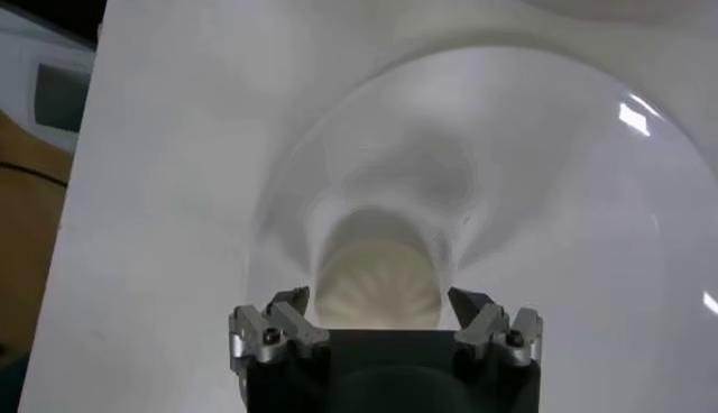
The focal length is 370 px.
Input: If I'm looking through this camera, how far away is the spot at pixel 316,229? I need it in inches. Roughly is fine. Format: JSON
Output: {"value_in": 9}
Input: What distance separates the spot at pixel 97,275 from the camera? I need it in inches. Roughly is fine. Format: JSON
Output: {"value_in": 10}
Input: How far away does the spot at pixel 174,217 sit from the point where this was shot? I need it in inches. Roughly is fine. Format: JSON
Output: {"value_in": 10}
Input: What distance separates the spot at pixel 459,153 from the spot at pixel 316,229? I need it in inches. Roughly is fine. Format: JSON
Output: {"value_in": 4}
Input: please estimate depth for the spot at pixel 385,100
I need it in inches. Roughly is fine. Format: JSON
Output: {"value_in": 9}
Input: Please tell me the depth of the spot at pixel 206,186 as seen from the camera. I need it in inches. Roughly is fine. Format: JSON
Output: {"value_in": 10}
